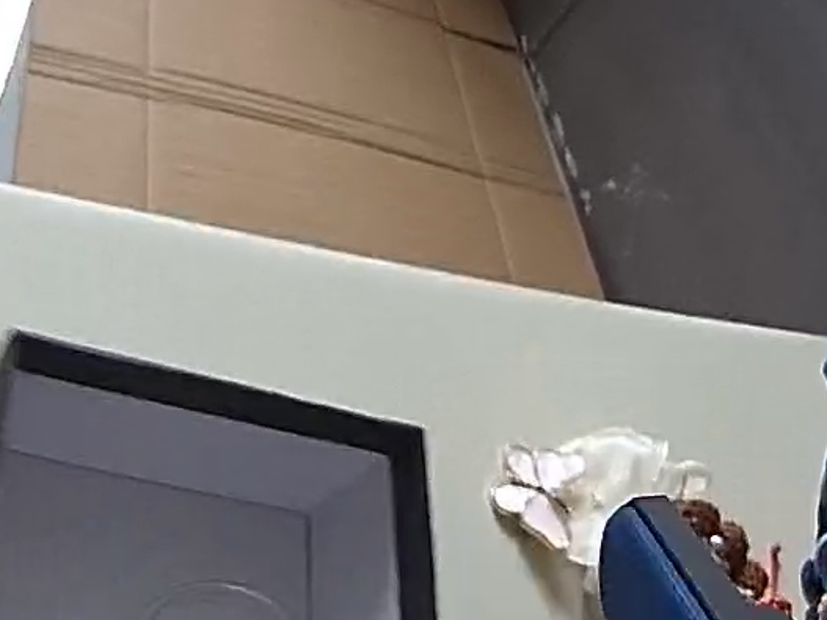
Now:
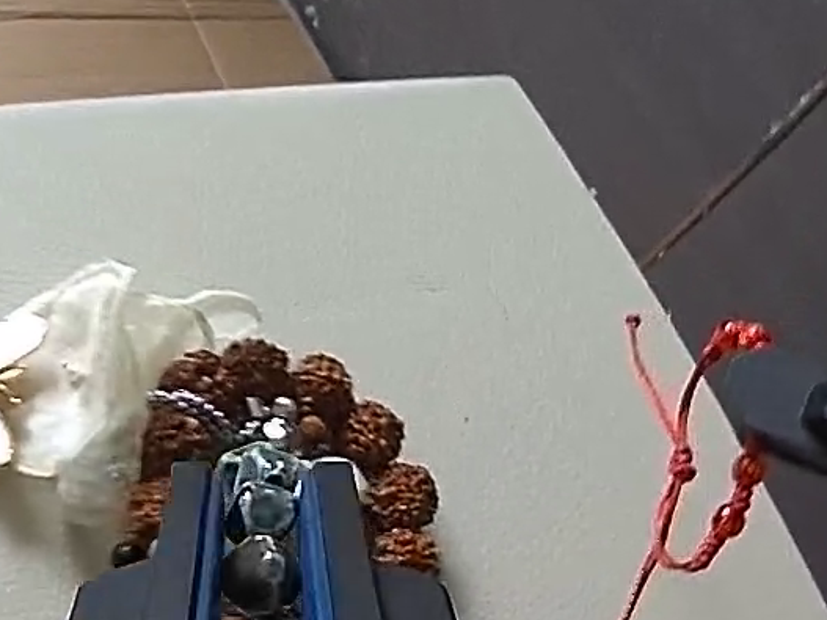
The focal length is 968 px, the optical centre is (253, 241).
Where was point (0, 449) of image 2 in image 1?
[560, 540]
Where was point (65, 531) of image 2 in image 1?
[581, 600]
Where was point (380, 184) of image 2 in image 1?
[754, 405]
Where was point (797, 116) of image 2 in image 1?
out of view
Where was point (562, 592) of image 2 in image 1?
out of view
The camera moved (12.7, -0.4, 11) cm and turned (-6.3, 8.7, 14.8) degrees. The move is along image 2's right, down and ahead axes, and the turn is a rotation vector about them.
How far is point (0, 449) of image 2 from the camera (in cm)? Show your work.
In image 1: (560, 540)
Lens distortion: too large to triangulate
Depth ≈ 20.3 cm
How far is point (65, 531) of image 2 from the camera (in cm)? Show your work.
In image 1: (581, 600)
Lens distortion: too large to triangulate
Depth ≈ 20.6 cm
